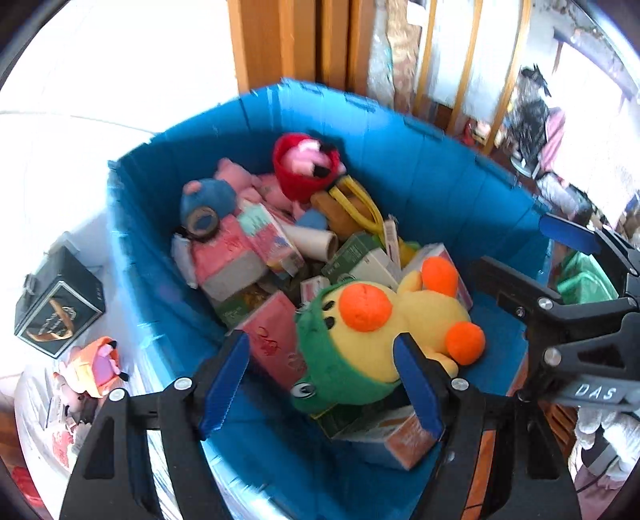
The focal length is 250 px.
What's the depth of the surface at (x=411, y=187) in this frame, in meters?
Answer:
0.351 m.
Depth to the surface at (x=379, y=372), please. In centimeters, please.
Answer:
17.9 cm.
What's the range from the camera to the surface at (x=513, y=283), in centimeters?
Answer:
8.8 cm.
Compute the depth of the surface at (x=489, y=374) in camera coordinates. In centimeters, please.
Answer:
14.0 cm.
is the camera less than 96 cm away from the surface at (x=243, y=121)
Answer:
Yes.
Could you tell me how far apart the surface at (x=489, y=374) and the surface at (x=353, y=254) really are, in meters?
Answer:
0.202 m.
